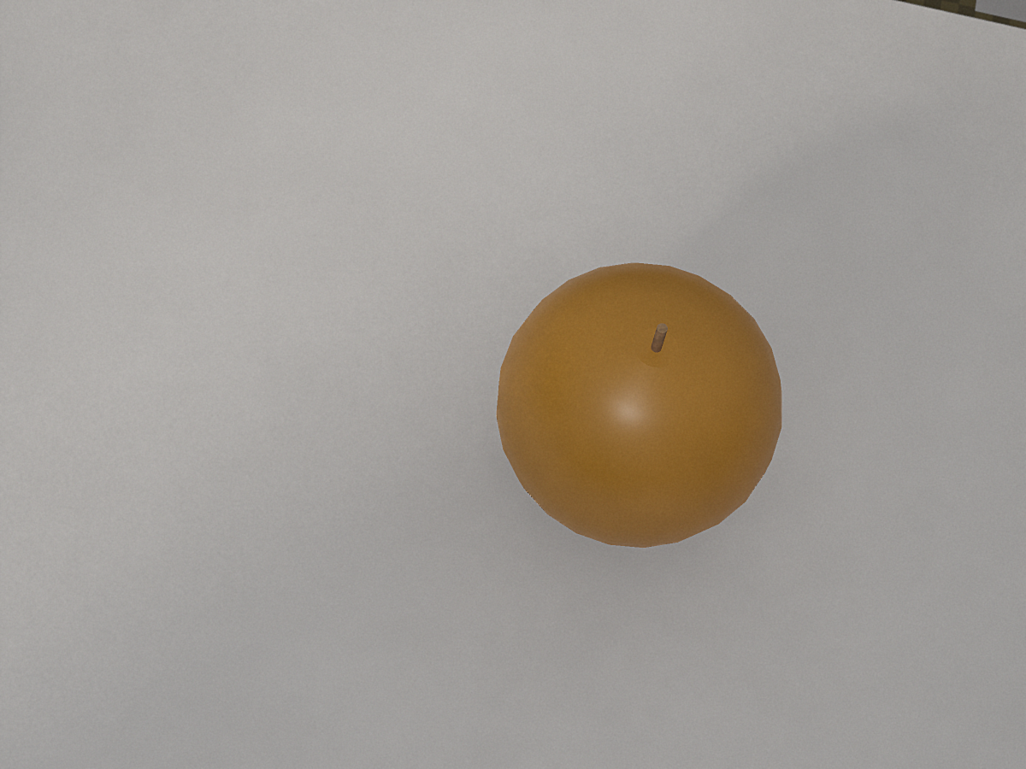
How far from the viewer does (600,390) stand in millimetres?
399

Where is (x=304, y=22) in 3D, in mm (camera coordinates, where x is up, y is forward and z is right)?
(107, 512, -62)

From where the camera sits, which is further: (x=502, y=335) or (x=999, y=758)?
(x=502, y=335)

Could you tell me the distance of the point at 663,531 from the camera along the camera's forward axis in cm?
41.3

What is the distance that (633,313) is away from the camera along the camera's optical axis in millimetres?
406

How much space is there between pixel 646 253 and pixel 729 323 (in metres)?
0.080

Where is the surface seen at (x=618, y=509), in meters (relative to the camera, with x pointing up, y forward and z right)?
(-0.029, 0.406, 0.025)

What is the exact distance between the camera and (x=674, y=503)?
405mm

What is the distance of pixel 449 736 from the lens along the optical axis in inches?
16.79

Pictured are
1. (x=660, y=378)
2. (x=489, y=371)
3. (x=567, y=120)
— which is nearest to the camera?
(x=660, y=378)

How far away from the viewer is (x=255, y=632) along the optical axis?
435 millimetres

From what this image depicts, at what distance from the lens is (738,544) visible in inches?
17.80

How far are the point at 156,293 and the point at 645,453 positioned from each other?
6.04 inches

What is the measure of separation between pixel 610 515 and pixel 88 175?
0.609 ft

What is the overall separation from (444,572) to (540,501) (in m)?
0.039

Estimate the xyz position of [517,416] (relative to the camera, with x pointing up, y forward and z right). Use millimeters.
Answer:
(-8, 413, 1)

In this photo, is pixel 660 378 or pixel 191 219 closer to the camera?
pixel 660 378

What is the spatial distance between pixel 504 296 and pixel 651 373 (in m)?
0.089

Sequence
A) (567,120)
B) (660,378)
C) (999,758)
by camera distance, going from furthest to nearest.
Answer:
(567,120), (999,758), (660,378)

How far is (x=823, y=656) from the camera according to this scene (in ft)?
1.446

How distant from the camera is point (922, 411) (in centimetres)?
47.1

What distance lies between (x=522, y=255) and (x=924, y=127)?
0.128 metres

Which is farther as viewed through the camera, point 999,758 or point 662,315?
point 999,758
